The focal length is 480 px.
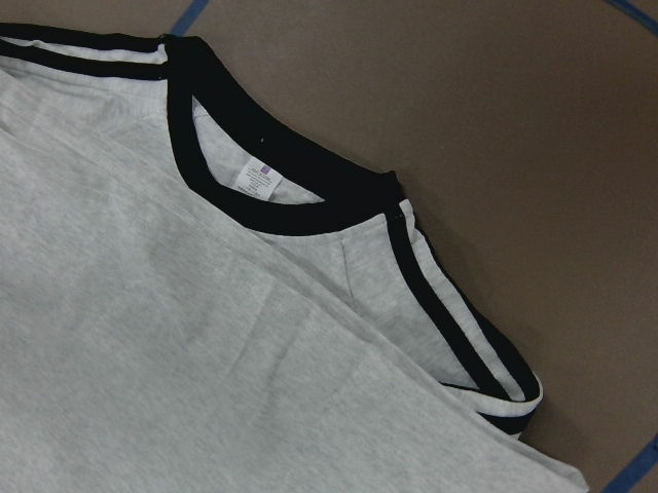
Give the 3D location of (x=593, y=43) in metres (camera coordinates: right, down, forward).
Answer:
(0.157, -0.120, 0.282)

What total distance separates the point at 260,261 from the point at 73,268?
13.6cm

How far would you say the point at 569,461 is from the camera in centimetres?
27.5

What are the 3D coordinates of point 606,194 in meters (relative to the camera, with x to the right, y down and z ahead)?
(0.161, -0.029, 0.277)

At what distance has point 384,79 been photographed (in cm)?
30.3

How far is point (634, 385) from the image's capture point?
0.271m

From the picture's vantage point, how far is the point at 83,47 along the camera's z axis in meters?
0.340

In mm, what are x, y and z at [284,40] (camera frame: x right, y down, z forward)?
(-31, -136, 316)

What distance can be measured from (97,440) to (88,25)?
0.293m

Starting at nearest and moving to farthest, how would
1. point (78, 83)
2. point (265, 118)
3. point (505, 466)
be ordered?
point (505, 466) → point (265, 118) → point (78, 83)

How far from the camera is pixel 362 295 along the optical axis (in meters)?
0.295

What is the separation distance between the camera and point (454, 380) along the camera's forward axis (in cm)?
28.4

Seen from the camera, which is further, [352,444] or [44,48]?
[44,48]

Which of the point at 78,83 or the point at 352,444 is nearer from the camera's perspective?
the point at 352,444

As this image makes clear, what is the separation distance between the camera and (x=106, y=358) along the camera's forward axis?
32.4 centimetres

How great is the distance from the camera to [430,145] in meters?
0.296

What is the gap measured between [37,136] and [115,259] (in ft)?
0.354

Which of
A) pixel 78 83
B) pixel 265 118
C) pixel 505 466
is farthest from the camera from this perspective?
pixel 78 83

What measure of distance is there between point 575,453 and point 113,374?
0.969 ft

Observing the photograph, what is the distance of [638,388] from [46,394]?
38.1cm

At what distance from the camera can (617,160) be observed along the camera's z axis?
0.907 ft

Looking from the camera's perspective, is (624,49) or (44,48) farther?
(44,48)

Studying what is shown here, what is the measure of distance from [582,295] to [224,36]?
28.2 centimetres
